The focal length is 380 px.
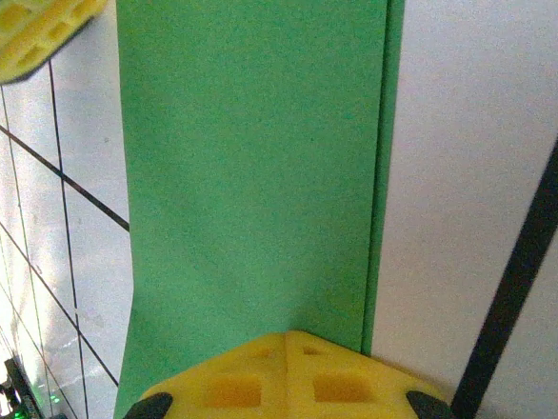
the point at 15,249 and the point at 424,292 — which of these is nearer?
the point at 424,292

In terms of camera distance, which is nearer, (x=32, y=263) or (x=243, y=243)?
(x=243, y=243)

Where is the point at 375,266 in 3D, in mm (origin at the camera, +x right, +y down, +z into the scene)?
(18, 11, 70)

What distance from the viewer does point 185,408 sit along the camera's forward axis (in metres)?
0.059

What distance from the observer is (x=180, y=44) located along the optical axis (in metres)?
0.096

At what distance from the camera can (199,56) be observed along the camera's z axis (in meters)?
0.092

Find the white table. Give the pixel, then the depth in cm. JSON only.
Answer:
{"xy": [469, 152], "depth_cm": 5.4}

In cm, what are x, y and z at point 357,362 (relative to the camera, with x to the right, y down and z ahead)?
(1.5, 3.0, 7.2)

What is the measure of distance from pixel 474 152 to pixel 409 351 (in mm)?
37

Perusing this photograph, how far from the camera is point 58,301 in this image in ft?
0.808

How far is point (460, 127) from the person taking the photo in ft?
0.179

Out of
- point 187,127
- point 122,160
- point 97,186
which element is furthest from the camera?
point 97,186

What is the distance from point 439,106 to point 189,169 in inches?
2.75

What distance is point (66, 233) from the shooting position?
20.2cm

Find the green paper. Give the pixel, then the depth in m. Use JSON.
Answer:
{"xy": [251, 171], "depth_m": 0.088}

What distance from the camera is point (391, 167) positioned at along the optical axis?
6.3cm

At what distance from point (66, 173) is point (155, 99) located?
3.86 inches

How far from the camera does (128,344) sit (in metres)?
0.166

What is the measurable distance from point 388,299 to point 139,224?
0.095 meters
